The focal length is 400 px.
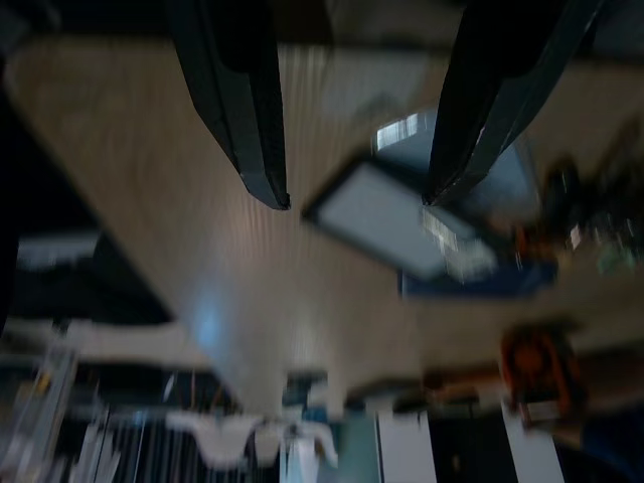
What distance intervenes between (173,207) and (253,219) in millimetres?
48

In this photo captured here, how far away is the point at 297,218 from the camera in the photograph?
252 mm

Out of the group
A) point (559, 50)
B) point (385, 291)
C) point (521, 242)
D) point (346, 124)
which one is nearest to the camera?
point (559, 50)

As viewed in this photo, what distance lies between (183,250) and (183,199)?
67mm

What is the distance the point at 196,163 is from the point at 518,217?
19.5cm

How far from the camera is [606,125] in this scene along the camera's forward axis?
0.596 feet

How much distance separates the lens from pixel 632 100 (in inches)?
6.66

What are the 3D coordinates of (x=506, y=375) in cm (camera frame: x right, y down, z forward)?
(22.7, 15.7, 48.7)

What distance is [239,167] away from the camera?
0.282 feet

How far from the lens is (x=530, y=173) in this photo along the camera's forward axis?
0.693 feet

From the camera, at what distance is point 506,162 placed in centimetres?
20.3

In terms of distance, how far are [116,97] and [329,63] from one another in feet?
0.294

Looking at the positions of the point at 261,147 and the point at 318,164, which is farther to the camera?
the point at 318,164

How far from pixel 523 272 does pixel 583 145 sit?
11.4 centimetres

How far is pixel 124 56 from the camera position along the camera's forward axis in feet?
0.484

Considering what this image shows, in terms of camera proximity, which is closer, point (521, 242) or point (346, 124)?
point (346, 124)

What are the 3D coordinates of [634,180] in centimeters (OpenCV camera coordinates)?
(16.6, -3.6, 20.9)

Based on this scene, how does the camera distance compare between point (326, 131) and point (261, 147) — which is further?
point (326, 131)

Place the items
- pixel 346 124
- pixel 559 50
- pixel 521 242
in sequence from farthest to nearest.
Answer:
1. pixel 521 242
2. pixel 346 124
3. pixel 559 50

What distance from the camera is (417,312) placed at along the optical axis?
0.419m

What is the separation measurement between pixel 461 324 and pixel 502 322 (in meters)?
0.047

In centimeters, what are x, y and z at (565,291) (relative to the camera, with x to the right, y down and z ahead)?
(23.0, 4.1, 37.5)

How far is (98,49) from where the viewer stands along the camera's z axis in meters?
0.144
